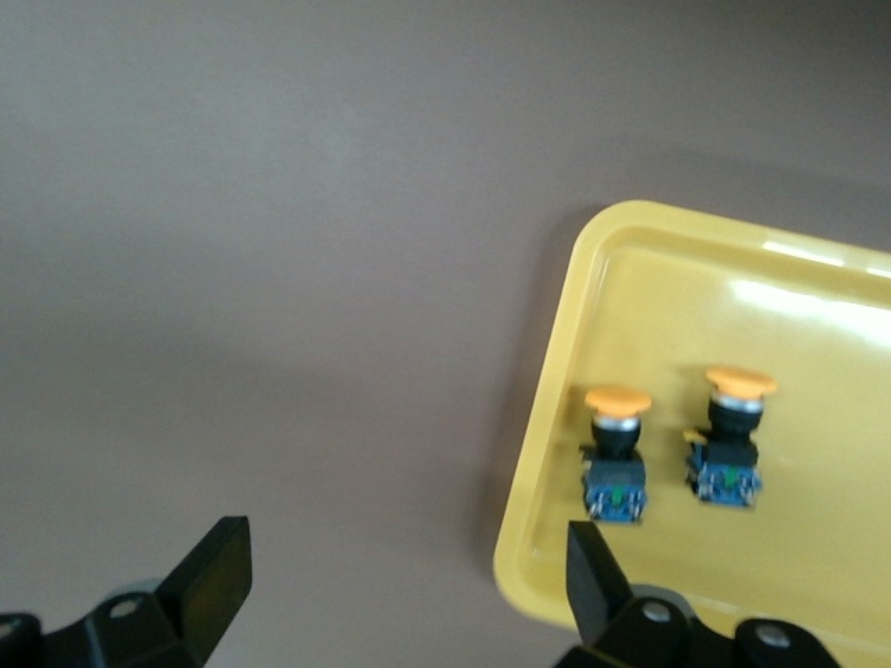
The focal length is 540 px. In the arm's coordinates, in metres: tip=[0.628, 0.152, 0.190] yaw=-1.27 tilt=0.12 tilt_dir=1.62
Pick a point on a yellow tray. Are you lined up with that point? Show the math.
Yellow tray: at (808, 298)
Spot straight below the gripper: (464, 399)
Offset right in the image ≈ 0.213 m
Offset up in the image ≈ 0.066 m
Image right, in the arm's axes = (cos(yaw), sin(yaw)) = (cos(-1.27), sin(-1.27)) = (0.296, -0.955)
Image up, in the arm's axes = (-sin(yaw), cos(yaw)) = (0.955, 0.296)
Move = offset right × image right + offset up × image up = 0.213 × (0.296, -0.955) + 0.066 × (0.955, 0.296) = (0.126, -0.184) m
New position = tip + move = (0.628, 0.152) + (0.126, -0.184) = (0.754, -0.032) m
Length of the move = √(0.126² + (-0.184)²) = 0.223 m
Lined up (within 0.02 m)? 0.223 ≥ 0.02, so no
